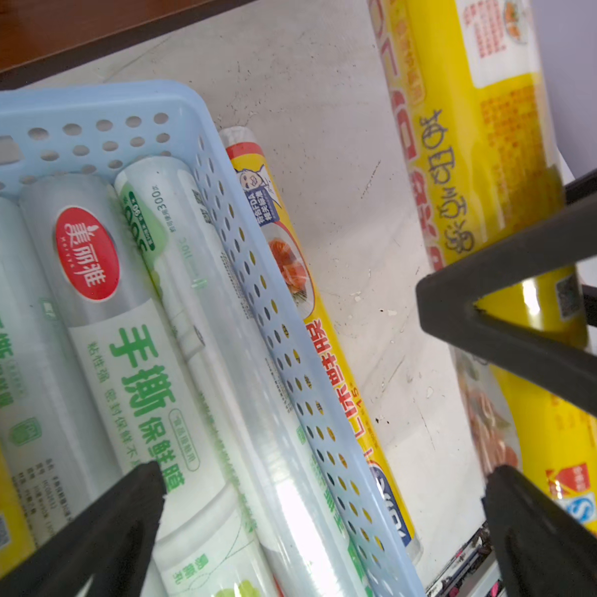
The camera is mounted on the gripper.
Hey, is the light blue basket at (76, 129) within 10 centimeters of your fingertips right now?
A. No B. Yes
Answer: A.
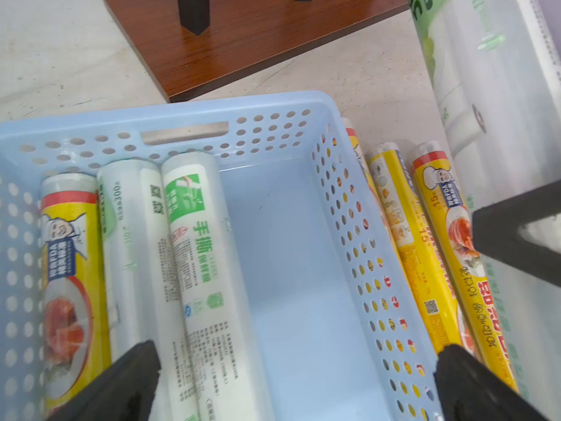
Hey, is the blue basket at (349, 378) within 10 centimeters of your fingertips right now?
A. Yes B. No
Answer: B.
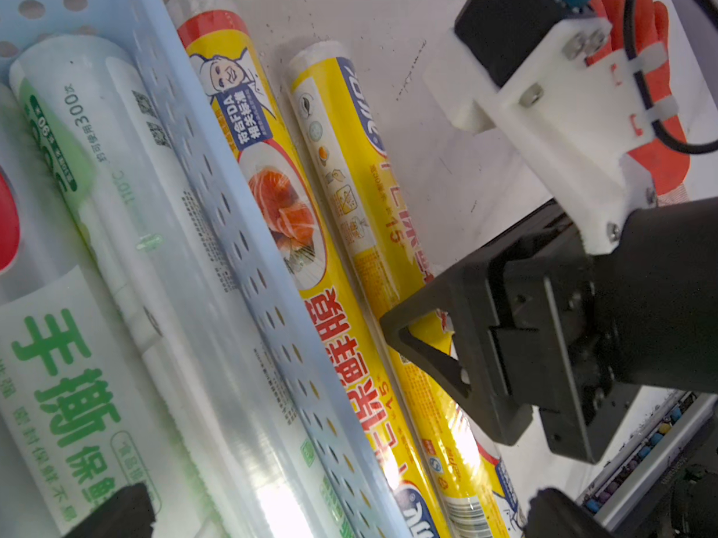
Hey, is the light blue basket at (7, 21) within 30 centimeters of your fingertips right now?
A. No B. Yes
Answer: B.
